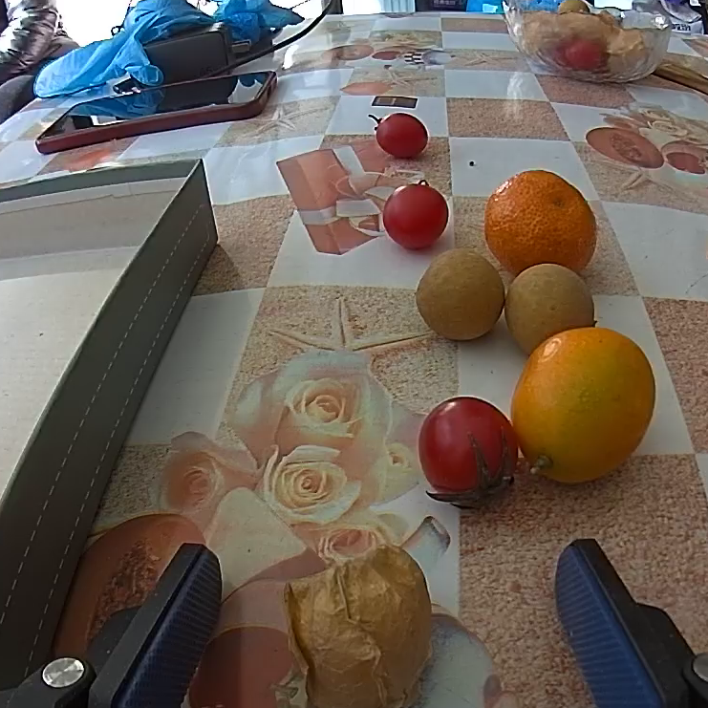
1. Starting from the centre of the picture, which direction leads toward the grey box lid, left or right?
left
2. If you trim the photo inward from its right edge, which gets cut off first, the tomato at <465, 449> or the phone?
the tomato
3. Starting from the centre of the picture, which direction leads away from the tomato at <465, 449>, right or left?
left
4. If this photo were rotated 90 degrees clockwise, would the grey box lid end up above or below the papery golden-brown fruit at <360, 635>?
above
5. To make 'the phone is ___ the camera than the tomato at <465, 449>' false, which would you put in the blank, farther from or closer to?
closer to
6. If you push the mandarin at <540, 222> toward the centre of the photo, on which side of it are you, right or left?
right
